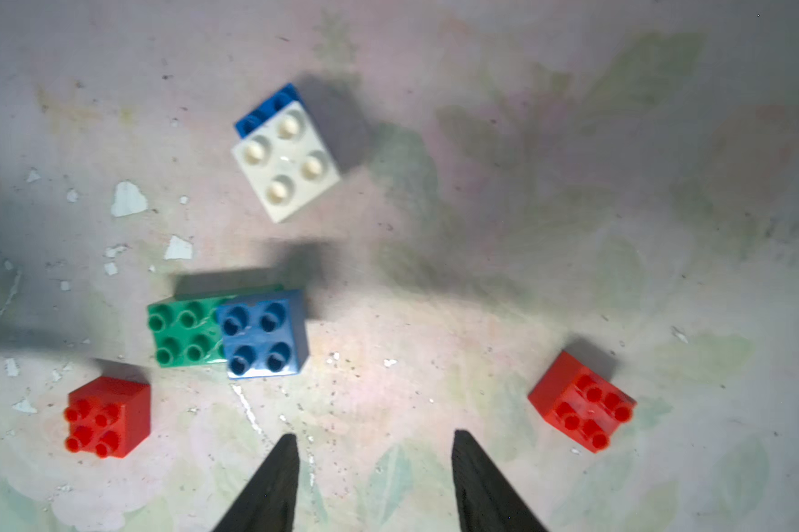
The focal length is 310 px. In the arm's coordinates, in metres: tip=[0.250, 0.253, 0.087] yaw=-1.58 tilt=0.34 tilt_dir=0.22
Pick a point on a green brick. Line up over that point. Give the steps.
Green brick: at (181, 332)
Spot straight below the gripper: (379, 346)
Error right in the image ≈ -0.100 m
Error up in the image ≈ 0.011 m
Image right, in the arm's axes = (cos(yaw), sin(yaw)) = (cos(-1.58), sin(-1.58)) = (-0.009, -1.000)
Image up, in the arm's axes = (-sin(yaw), cos(yaw)) = (1.000, -0.009)
Move = error right × image right + error up × image up = -0.100 × (-0.009, -1.000) + 0.011 × (1.000, -0.009) = (0.012, 0.100) m
Target = tip + move = (0.250, 0.253) + (0.012, 0.100) = (0.262, 0.353) m
Distance to move = √(0.012² + 0.100²) = 0.101 m
Lined up already (within 0.02 m)? 0.101 ≥ 0.02, so no
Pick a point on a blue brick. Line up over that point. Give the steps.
Blue brick: at (260, 334)
Spot straight below the gripper: (379, 346)
Error right in the image ≈ -0.049 m
Error up in the image ≈ 0.019 m
Image right, in the arm's axes = (cos(yaw), sin(yaw)) = (cos(-1.58), sin(-1.58)) = (-0.009, -1.000)
Image up, in the arm's axes = (-sin(yaw), cos(yaw)) = (1.000, -0.009)
Move = error right × image right + error up × image up = -0.049 × (-0.009, -1.000) + 0.019 × (1.000, -0.009) = (0.019, 0.049) m
Target = tip + move = (0.250, 0.253) + (0.019, 0.049) = (0.269, 0.302) m
Distance to move = √(0.019² + 0.049²) = 0.053 m
Lined up already (within 0.02 m)? 0.053 ≥ 0.02, so no
